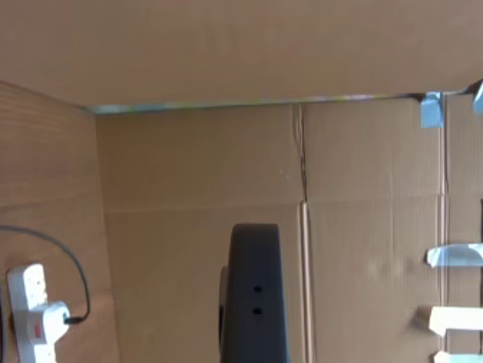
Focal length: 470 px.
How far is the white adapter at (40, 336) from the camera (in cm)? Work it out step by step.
Physical size ≈ 6.1 cm
Opposite edges: (18, 340), (63, 333)
Size in the image = √((63 - 18)² + (340 - 333)²) = 46 px
Distance = focal length · physical size / size in the image = 470 · 6.1 / 46 = 62.3 cm
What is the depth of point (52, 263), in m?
0.760
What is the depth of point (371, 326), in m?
1.043
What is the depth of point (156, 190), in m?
1.011
